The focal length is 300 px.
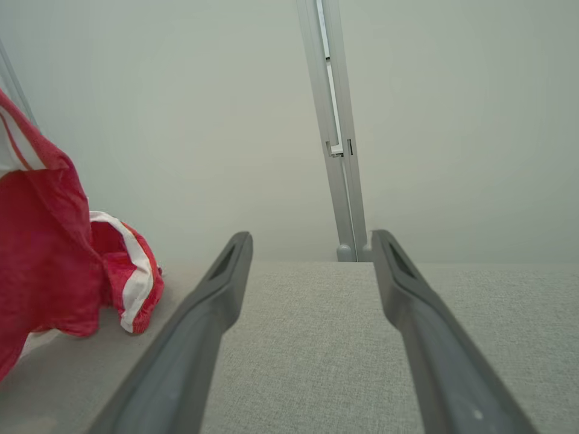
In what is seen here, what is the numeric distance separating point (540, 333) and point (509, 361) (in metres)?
0.049

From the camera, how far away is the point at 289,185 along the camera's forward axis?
74.8 centimetres

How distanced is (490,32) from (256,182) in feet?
1.870

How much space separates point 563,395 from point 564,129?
0.494 metres

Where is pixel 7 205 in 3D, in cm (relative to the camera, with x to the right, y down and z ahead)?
(-27.6, -1.2, 29.2)

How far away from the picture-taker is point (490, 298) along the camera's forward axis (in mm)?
304

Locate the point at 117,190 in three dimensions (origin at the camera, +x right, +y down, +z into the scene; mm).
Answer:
(-571, -89, 1004)

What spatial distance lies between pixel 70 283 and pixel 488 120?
0.697m

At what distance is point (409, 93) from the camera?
0.564m

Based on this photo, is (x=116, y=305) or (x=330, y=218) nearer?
(x=116, y=305)

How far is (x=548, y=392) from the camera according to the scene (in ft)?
0.661

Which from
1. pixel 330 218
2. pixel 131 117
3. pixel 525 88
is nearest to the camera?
pixel 525 88

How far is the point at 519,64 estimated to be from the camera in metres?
0.478

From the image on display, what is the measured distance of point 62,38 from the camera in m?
0.838

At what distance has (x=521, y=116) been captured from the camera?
0.506 m

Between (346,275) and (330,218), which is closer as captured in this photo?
(346,275)

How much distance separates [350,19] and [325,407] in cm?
62.4

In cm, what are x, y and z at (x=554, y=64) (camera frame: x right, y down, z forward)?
(43.9, -25.3, 45.9)

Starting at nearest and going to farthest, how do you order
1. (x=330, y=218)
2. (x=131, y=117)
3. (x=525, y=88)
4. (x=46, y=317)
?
(x=46, y=317)
(x=525, y=88)
(x=330, y=218)
(x=131, y=117)

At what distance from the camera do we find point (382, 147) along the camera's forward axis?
2.048ft

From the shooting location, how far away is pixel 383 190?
25.98 inches

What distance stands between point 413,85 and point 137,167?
0.801m
